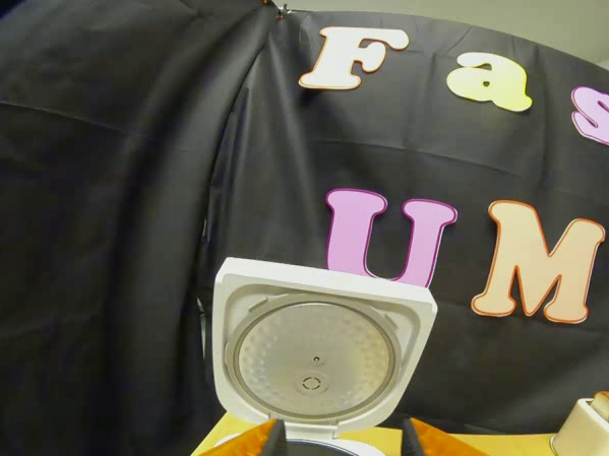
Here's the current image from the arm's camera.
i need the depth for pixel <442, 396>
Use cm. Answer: Roughly 64.2 cm.
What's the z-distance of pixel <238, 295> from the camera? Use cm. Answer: Roughly 31.0 cm.
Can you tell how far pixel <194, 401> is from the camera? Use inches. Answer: Roughly 28.6 in.
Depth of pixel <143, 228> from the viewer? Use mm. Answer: Roughly 628 mm.
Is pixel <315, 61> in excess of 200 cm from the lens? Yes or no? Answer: No.
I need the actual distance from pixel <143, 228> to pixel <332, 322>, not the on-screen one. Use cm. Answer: Roughly 49.8 cm.
